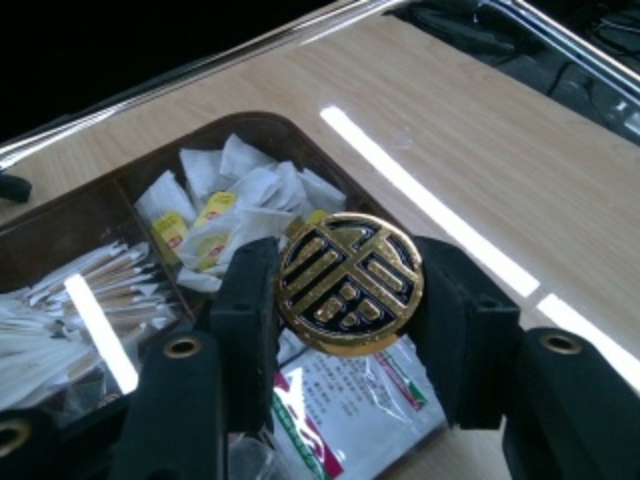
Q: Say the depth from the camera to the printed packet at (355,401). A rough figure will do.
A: From the viewpoint of this photo, the printed packet at (355,401) is 207 mm away.
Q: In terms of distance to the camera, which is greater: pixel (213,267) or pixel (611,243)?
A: Out of pixel (213,267) and pixel (611,243), the one further from the camera is pixel (611,243).
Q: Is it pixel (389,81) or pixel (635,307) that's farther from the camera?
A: Seen from the camera, of pixel (389,81) and pixel (635,307) the further one is pixel (389,81).
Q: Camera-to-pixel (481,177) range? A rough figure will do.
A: The z-distance from the camera to pixel (481,177) is 353 mm.
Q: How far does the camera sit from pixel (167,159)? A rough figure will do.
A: In camera coordinates, pixel (167,159) has a depth of 309 mm.
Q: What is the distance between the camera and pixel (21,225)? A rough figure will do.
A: The estimated depth of pixel (21,225) from the camera is 274 mm.
